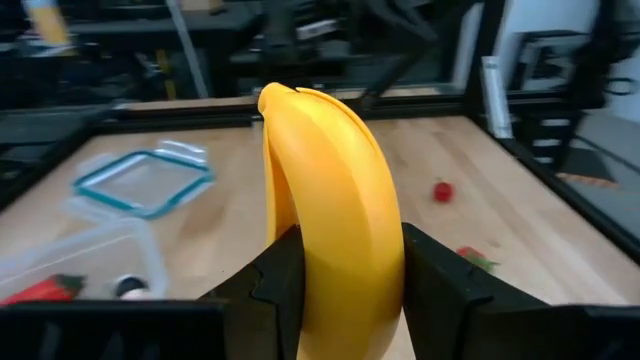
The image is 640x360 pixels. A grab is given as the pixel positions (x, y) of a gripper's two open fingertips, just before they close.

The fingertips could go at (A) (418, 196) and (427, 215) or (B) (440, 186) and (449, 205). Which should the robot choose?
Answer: B

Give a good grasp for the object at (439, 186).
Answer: [[419, 200], [464, 191]]

